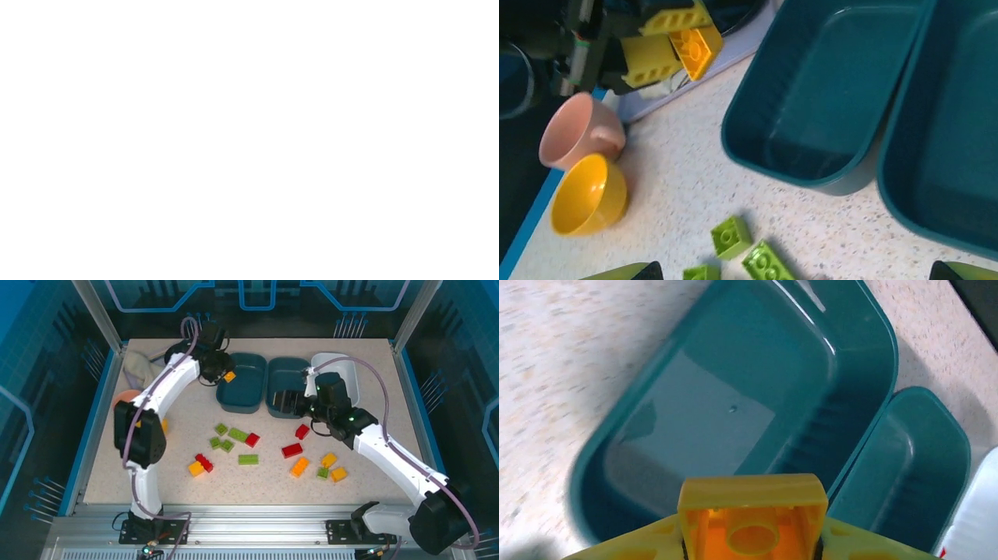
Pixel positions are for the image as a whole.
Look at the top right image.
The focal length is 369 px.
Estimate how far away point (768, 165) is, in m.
0.392
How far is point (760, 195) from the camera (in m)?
0.395
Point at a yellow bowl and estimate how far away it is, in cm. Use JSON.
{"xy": [587, 193], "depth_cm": 51.5}
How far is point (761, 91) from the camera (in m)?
0.399
